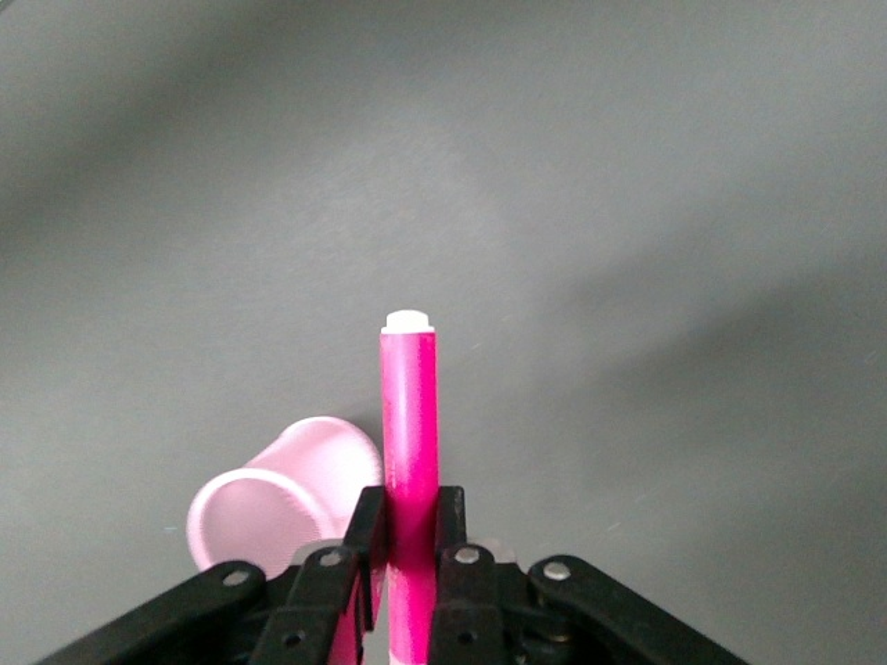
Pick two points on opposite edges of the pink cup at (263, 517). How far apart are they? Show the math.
Physical span: about 13.1 cm
Edge pixels: (197, 563), (372, 443)
Span in pixels = sqrt((372 - 197)^2 + (563 - 443)^2) = 212 px
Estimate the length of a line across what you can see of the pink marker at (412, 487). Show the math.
Physical span: about 1.4 cm
Edge pixels: (386, 488), (437, 487)
Span in pixels = sqrt((437 - 386)^2 + (488 - 487)^2) = 51 px
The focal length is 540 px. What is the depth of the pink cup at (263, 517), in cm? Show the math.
Depth = focal length * physical span / span in pixels = 540 * 13.1 / 212 = 33.4 cm
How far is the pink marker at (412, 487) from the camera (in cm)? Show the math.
Depth = focal length * physical span / span in pixels = 540 * 1.4 / 51 = 14.8 cm
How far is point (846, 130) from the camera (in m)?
0.297
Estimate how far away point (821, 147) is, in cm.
30.1
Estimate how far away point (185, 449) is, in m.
0.417
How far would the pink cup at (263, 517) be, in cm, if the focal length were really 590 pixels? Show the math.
Depth = focal length * physical span / span in pixels = 590 * 13.1 / 212 = 36.5 cm
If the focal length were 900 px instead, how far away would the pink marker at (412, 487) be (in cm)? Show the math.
Depth = focal length * physical span / span in pixels = 900 * 1.4 / 51 = 24.7 cm
